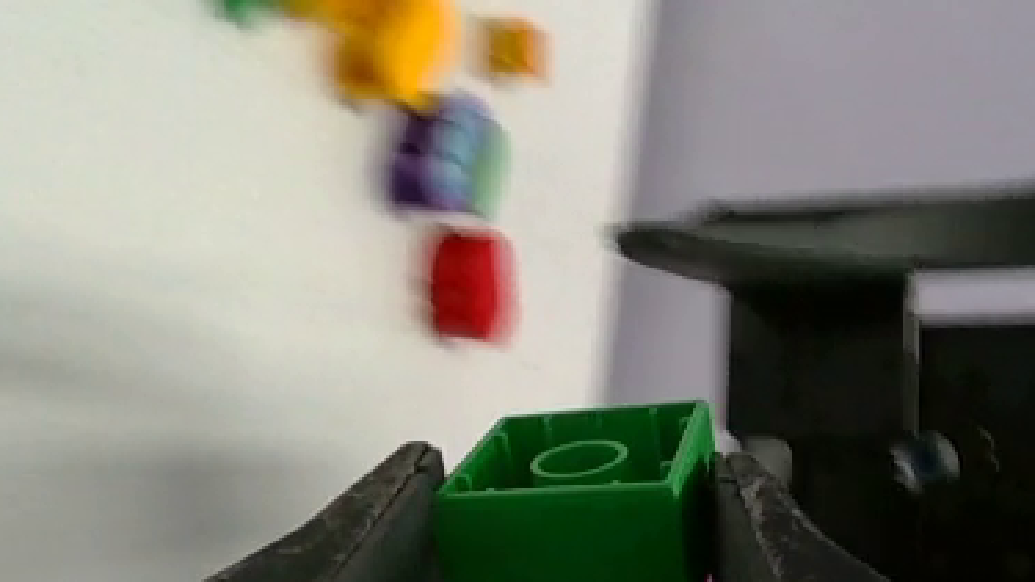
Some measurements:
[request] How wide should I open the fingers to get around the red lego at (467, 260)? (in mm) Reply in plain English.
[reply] Around 43 mm, I'd say.
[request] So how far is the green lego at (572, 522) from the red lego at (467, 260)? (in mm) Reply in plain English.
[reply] About 445 mm.
